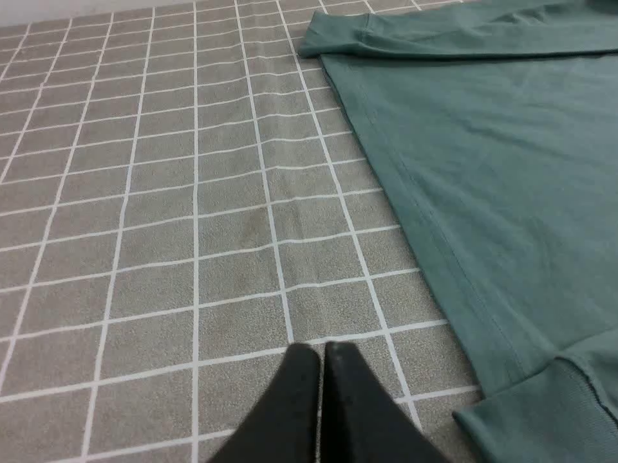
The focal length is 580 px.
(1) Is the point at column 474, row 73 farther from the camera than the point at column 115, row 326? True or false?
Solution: True
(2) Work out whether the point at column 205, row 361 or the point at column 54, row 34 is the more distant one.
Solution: The point at column 54, row 34
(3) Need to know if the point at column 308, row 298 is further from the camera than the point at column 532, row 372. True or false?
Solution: True
